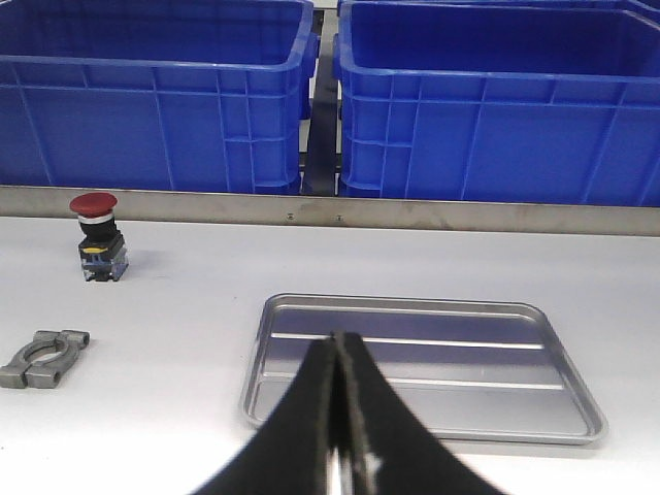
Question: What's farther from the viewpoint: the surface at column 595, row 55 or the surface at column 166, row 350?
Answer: surface at column 595, row 55

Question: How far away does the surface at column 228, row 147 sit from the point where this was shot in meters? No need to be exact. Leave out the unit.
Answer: 0.55

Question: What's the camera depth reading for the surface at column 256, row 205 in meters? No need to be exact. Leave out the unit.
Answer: 0.58

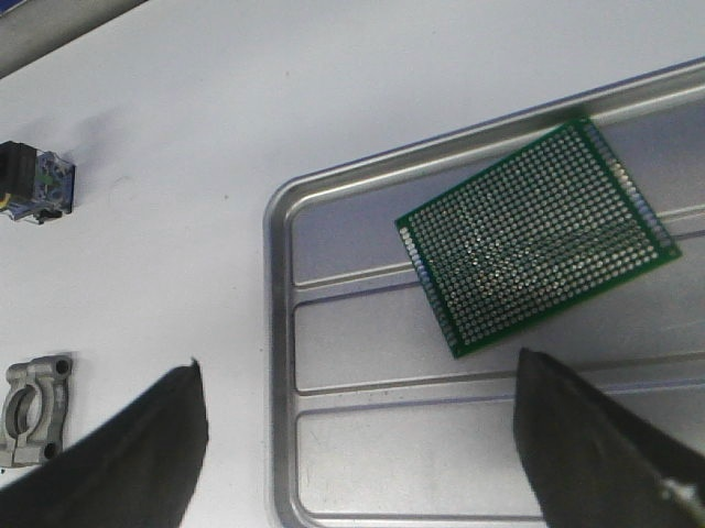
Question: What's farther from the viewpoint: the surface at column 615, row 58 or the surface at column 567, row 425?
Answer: surface at column 615, row 58

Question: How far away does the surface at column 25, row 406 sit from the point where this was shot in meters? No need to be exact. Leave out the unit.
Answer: 0.29

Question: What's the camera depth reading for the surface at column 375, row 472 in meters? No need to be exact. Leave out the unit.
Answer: 0.20

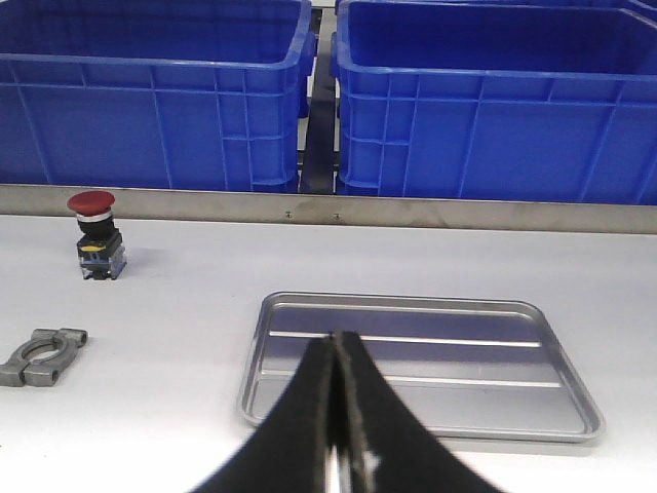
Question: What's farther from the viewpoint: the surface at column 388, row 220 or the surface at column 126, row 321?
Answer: surface at column 388, row 220

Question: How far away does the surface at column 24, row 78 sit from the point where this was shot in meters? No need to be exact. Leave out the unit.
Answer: 0.51

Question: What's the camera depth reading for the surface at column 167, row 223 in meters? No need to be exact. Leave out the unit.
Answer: 0.58

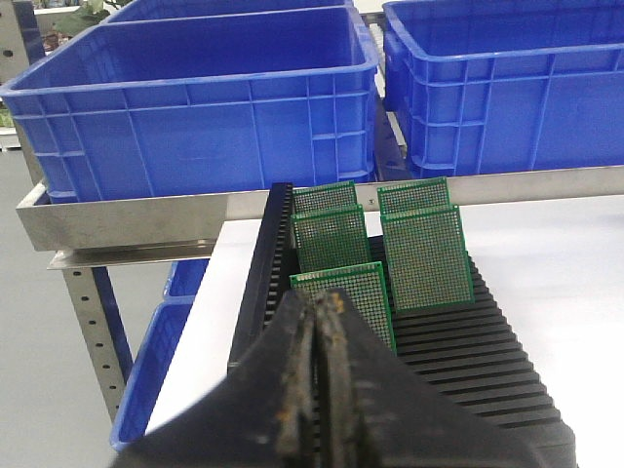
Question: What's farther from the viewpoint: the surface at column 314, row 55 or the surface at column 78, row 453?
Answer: surface at column 78, row 453

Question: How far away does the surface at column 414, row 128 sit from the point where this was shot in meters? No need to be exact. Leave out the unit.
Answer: 0.59

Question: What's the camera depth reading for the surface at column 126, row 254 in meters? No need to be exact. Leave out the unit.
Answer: 0.65

